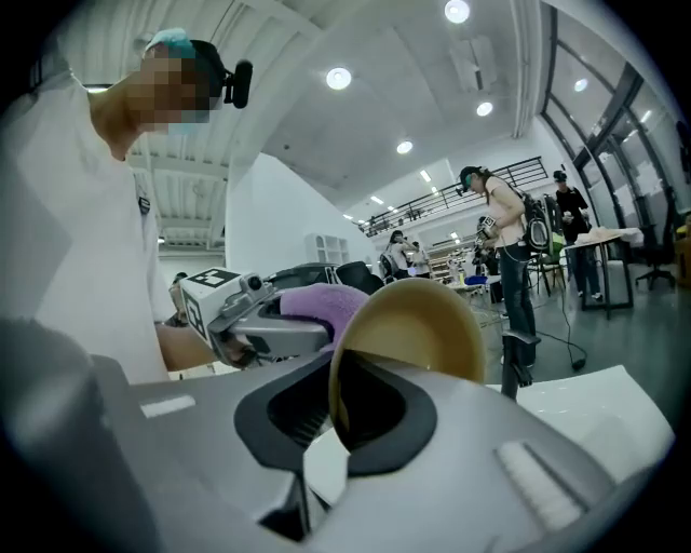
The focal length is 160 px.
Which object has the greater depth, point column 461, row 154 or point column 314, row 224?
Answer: Point column 461, row 154
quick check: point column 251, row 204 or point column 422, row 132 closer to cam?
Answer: Point column 251, row 204
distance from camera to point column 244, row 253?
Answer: 1.39 m
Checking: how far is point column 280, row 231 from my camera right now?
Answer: 2.61 m
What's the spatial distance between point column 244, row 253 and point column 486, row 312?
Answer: 3.31 m
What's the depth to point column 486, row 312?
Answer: 2.01 m
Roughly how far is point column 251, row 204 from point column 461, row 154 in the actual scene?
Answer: 6.81 m
